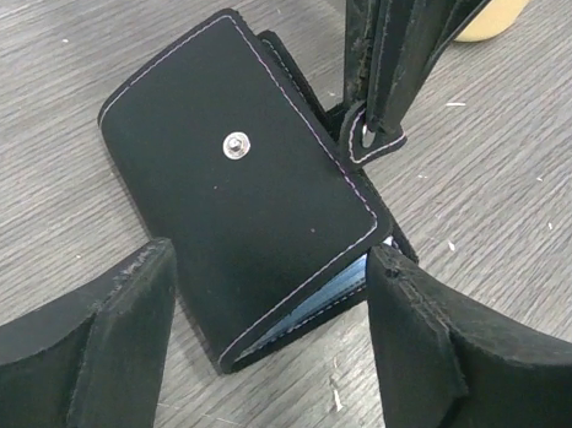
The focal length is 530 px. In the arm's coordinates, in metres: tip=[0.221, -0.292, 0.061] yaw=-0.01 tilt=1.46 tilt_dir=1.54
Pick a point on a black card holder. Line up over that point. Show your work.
Black card holder: at (249, 189)
Where the gripper would land: (262, 276)
Gap right in the picture ≈ -0.005 m
Gap up in the picture ≈ 0.027 m
Picture right, in the arm's axes = (cos(yaw), sin(yaw)) = (cos(-0.01), sin(-0.01)) = (1.000, -0.010)
Picture up, in the arm's axes = (-sin(yaw), cos(yaw)) = (0.010, 1.000)
Move = gap right × picture right + gap up × picture up = -0.005 × (1.000, -0.010) + 0.027 × (0.010, 1.000) = (-0.005, 0.027) m
Goal = tip + move = (0.221, -0.292) + (-0.005, 0.027) = (0.216, -0.265) m
Length of the move = √((-0.005)² + 0.027²) = 0.027 m
Lined up before the move (within 0.02 m)? 0.027 ≥ 0.02, so no
